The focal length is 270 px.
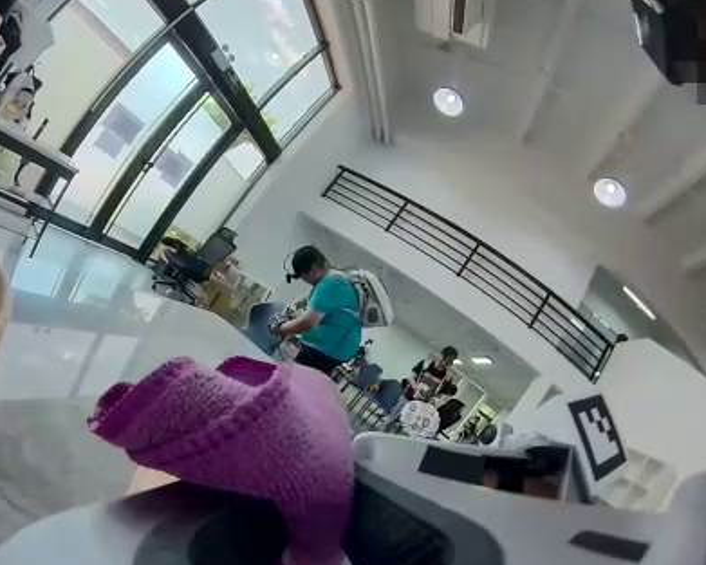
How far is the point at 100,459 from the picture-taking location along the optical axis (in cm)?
14.6

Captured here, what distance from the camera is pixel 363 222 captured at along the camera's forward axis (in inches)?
209.50

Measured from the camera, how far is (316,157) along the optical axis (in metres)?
5.092

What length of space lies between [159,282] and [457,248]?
4.864 meters

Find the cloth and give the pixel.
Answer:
(246, 432)

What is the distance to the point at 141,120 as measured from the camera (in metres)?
2.401

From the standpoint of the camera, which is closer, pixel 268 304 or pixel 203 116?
pixel 268 304

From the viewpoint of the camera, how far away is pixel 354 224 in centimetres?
532.5

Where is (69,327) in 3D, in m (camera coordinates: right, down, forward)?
(-0.388, 0.048, 0.254)

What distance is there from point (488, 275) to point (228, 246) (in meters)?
4.339

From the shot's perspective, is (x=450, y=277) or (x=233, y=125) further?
(x=450, y=277)

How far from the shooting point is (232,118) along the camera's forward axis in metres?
3.460

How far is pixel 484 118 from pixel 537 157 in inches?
53.20

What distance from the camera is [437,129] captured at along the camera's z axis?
5.740 metres

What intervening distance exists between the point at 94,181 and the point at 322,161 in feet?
12.970

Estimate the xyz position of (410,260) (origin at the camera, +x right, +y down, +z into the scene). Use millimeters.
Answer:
(1041, -398, 4984)

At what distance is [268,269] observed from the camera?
5.577m

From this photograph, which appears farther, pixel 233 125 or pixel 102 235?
pixel 233 125
